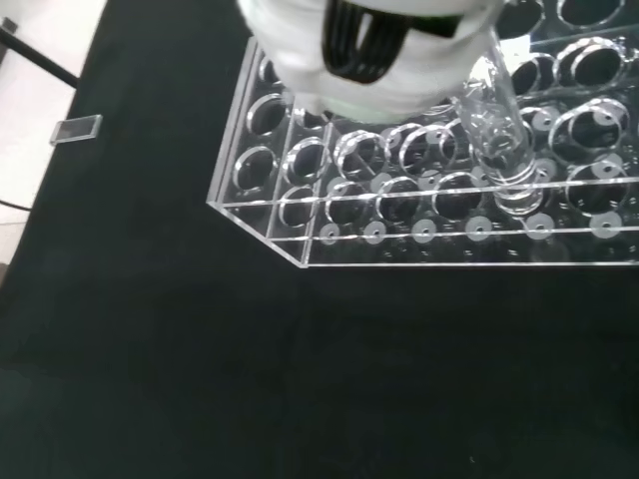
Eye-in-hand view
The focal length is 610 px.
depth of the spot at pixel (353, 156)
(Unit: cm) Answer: 29.9 centimetres
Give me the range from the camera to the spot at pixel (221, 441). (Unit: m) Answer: 0.283 metres
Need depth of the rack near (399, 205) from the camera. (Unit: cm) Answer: 27.8 centimetres
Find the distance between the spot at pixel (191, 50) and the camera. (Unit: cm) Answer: 40.9 centimetres
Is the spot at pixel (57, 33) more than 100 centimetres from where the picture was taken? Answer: Yes
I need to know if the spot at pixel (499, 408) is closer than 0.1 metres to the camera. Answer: No
